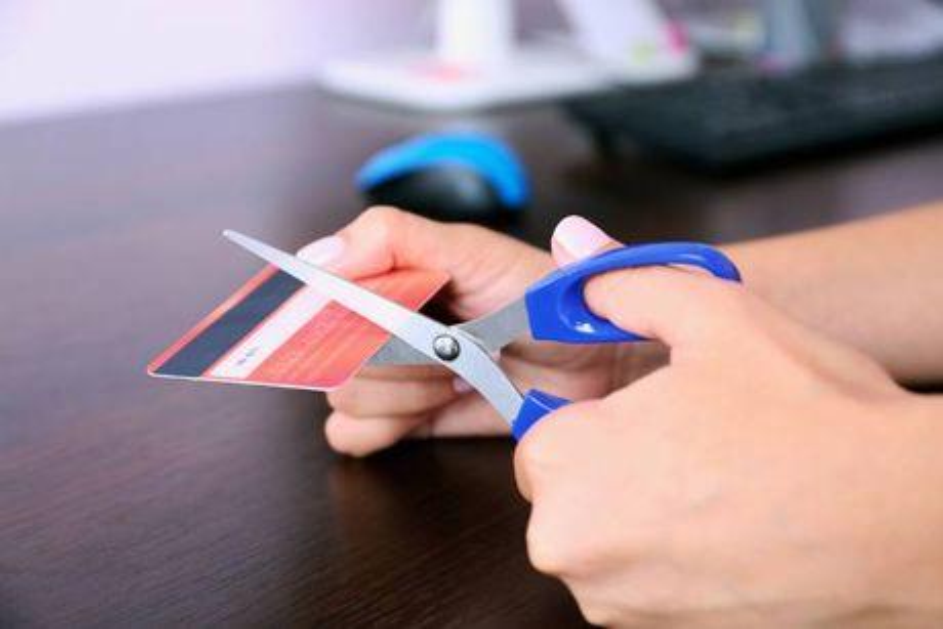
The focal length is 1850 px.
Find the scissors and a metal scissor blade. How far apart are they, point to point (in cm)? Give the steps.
Scissors: pixel (503, 324), depth ~ 51.4 cm
Metal scissor blade: pixel (402, 326), depth ~ 52.3 cm
Difference across the image ~ 2.8 cm
Depth difference = 52.3 - 51.4 = 0.9 cm
Distance = sqrt(difference across the image**2 + depth difference**2) = sqrt(2.8**2 + 0.9**2) = 2.9 cm
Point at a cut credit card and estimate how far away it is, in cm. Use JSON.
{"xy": [290, 332], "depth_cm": 52.5}
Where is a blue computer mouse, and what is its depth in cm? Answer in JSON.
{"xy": [447, 177], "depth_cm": 72.9}
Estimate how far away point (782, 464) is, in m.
0.44
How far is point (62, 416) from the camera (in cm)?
56.8
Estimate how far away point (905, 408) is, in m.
0.45
